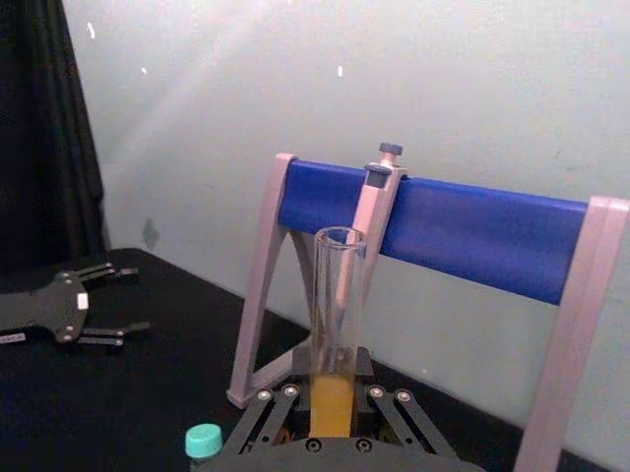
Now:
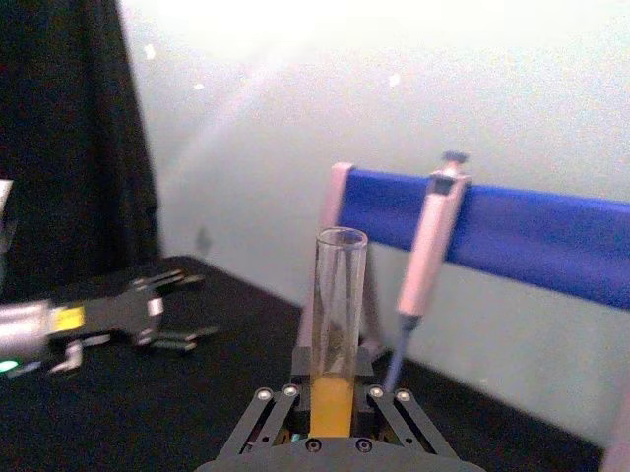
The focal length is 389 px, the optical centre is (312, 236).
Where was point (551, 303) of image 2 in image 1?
[482, 294]
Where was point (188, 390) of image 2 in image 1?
[119, 387]
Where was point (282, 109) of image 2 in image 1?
[227, 97]
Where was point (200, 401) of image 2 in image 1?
[131, 398]
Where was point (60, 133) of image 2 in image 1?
out of view
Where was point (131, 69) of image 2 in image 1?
[71, 49]
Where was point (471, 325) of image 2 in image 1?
[409, 317]
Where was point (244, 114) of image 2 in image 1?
[190, 101]
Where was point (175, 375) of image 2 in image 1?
[107, 371]
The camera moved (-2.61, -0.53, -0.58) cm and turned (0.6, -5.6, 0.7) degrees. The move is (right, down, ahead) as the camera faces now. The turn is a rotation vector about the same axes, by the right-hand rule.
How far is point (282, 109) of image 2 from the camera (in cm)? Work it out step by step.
Same point in image 1: (227, 97)
Lens distortion: small
Corrected for the turn = (227, 97) rotated by (-0.6, 5.6, -0.7) degrees = (265, 105)
Shift in x = 265 - 282 = -17 px
Pixels from centre = 265 - 312 = -47 px
Depth = (focal length * move right - pixels from centre * move ahead) / shift = (389 * (-2.61) - (-47) * (-0.58)) / (-17) = (-1015.29 - 27.26) / (-17) = -1042.55 / (-17) = 61.3 cm
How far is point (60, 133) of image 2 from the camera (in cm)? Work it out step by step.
Same point in image 1: out of view, so can't triangulate
Estimated depth: about 86.1 cm
